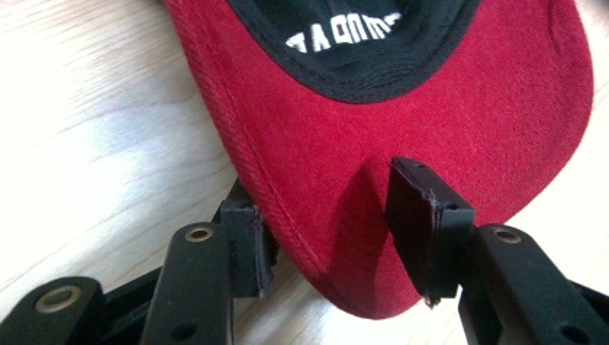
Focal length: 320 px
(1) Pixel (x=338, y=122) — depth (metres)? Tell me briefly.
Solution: Estimated at 0.113 metres.
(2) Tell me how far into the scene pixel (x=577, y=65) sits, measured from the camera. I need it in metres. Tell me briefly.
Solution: Estimated at 0.180 metres.
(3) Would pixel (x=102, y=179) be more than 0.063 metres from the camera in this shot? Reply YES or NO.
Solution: YES.
